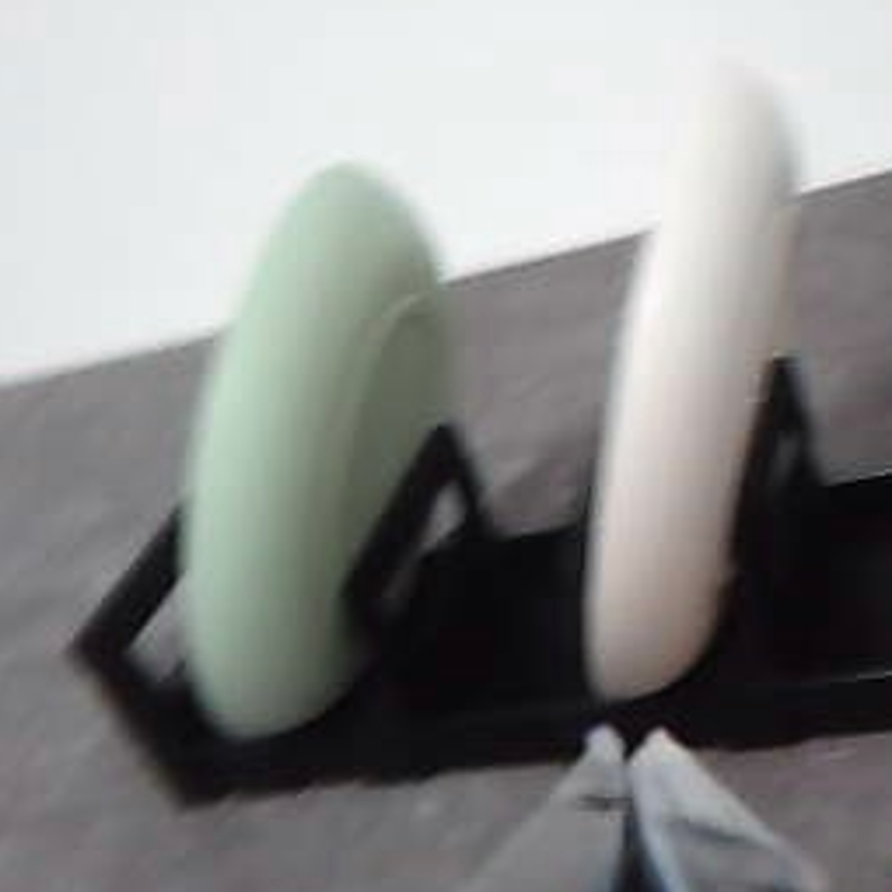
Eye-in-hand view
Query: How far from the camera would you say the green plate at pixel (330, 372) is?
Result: About 46.0 centimeters.
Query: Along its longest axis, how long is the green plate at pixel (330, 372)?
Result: About 17.4 centimeters.
